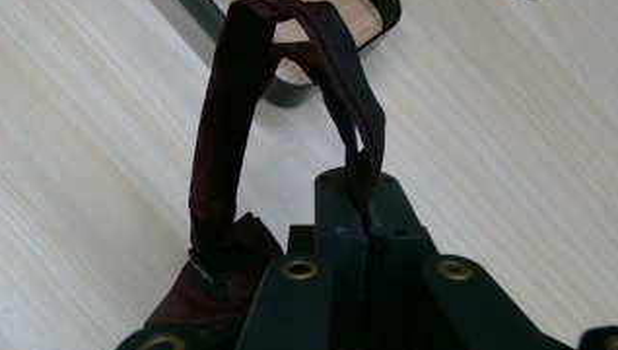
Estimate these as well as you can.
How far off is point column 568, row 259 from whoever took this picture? 0.276 meters
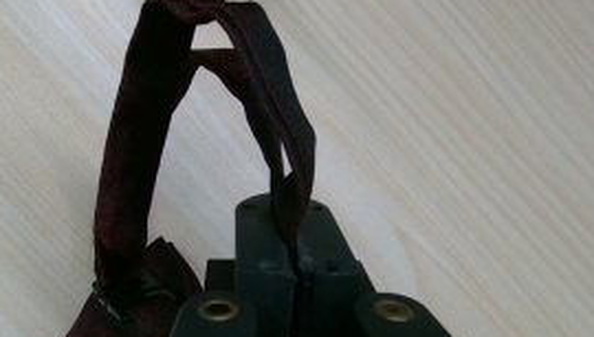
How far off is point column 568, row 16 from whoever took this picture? 0.313 meters
